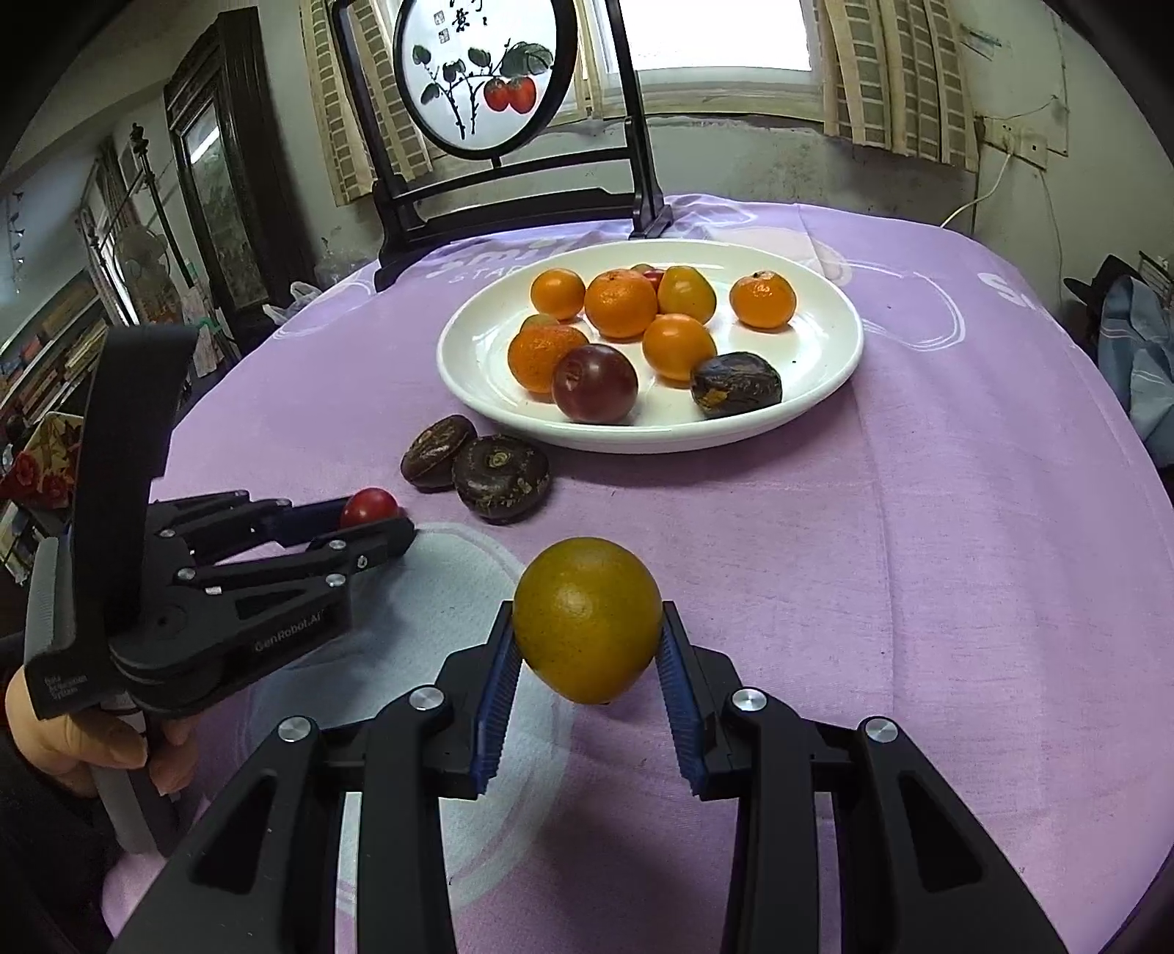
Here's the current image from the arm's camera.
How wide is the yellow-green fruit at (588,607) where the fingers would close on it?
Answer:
3.8 cm
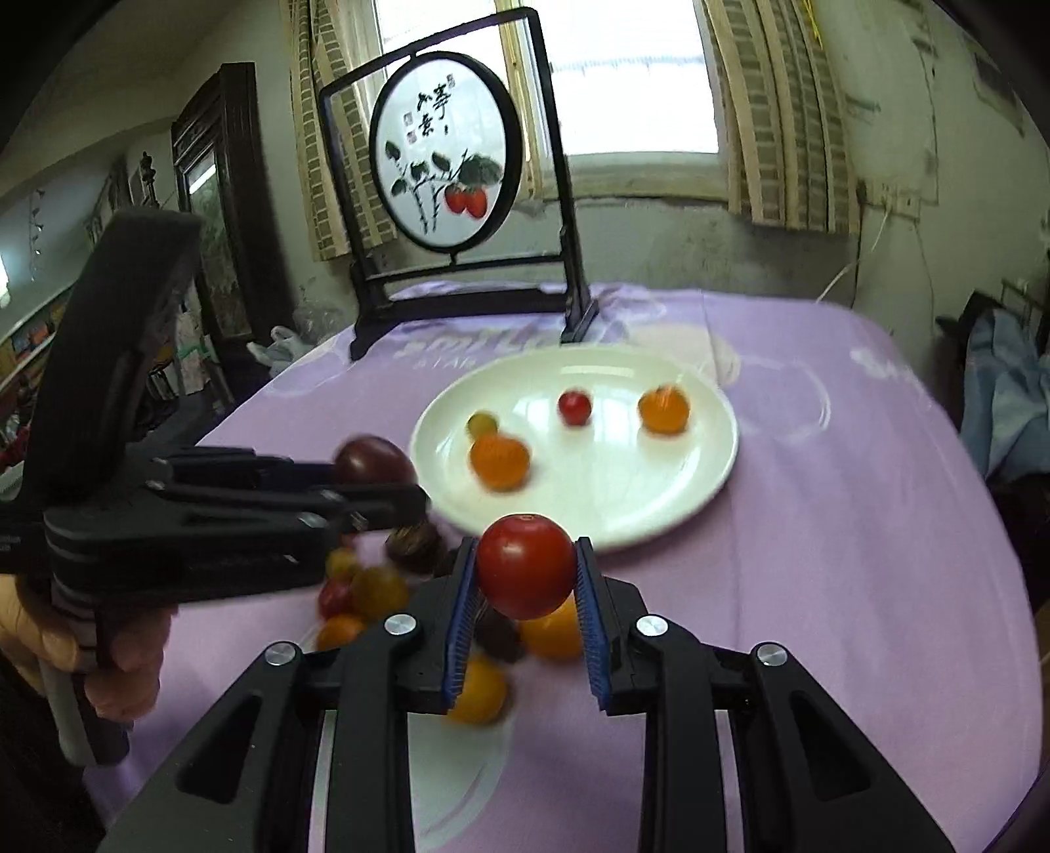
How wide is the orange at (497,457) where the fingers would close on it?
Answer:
4.2 cm
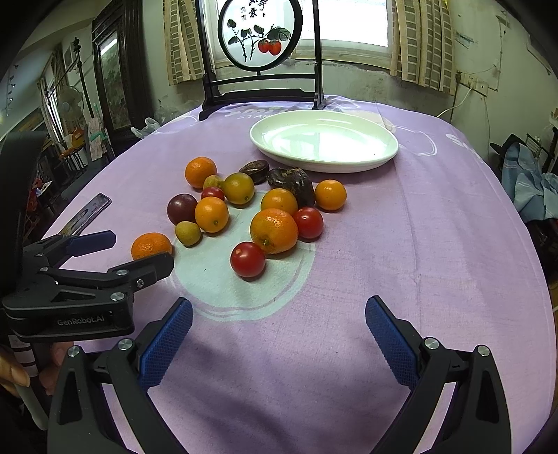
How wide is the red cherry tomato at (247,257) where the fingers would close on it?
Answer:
2.9 cm
